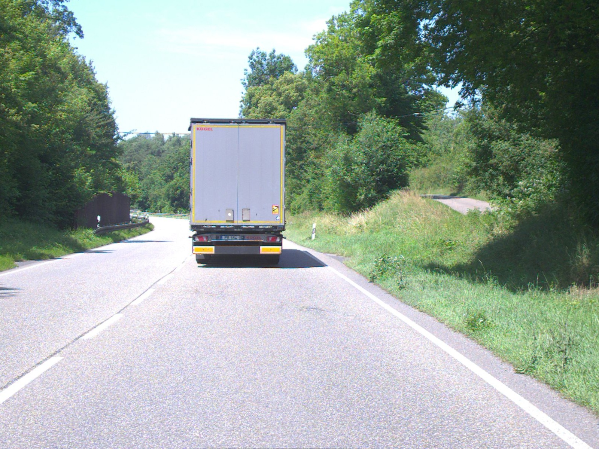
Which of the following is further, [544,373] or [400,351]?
[400,351]

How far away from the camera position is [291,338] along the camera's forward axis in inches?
611

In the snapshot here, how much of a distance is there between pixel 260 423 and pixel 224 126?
2439cm

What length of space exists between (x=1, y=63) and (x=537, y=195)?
19297mm

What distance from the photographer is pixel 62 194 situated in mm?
66065

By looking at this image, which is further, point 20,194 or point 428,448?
point 20,194

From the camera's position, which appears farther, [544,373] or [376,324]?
[376,324]

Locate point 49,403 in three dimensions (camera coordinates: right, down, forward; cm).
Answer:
(-198, 141, 1014)

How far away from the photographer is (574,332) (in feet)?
44.9

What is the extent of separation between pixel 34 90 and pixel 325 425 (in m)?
45.0

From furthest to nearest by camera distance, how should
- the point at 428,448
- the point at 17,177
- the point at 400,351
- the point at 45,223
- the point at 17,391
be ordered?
1. the point at 45,223
2. the point at 17,177
3. the point at 400,351
4. the point at 17,391
5. the point at 428,448

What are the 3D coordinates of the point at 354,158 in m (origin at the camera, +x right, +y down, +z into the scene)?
(3.44, -4.10, 79.95)

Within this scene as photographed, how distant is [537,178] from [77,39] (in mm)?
40334

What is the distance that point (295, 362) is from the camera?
1311 cm

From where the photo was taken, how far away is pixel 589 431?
9.04 metres

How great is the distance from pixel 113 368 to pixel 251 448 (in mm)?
4485

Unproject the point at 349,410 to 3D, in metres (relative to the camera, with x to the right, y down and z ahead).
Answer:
(0.39, 1.43, 9.96)

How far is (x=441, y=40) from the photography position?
28.8m

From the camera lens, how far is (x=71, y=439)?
866 centimetres

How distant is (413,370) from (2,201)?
1672 inches

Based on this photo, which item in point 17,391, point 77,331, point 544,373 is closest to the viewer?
point 17,391

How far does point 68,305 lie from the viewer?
68.1 ft

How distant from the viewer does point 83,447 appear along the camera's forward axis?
27.1 ft
